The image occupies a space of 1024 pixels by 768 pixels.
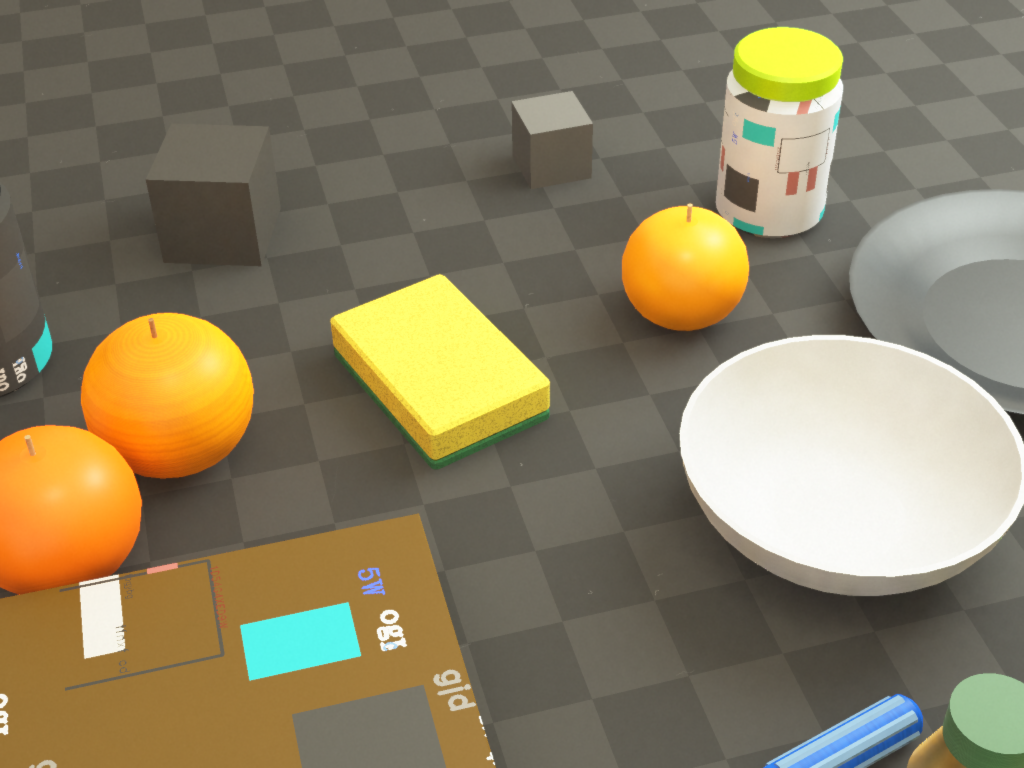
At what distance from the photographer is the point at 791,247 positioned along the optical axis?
860 millimetres

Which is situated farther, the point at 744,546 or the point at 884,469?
the point at 884,469

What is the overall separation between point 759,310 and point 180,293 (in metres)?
0.32

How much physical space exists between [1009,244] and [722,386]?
239mm

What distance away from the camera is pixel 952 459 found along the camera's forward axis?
27.76 inches

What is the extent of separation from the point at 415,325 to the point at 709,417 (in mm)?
164

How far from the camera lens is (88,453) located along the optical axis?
25.45 inches

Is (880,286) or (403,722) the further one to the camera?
(880,286)

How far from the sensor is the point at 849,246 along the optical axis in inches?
33.84

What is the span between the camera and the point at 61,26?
1.07m

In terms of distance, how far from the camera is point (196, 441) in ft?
2.26

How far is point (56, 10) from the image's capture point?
1085 mm

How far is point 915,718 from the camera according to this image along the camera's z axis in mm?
597

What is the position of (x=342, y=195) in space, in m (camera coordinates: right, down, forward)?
(-0.103, -0.115, 0.905)

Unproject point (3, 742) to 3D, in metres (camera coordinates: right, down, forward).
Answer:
(-0.197, 0.139, 0.575)

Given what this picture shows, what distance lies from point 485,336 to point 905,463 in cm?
21.8

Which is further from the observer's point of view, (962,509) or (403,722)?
(962,509)
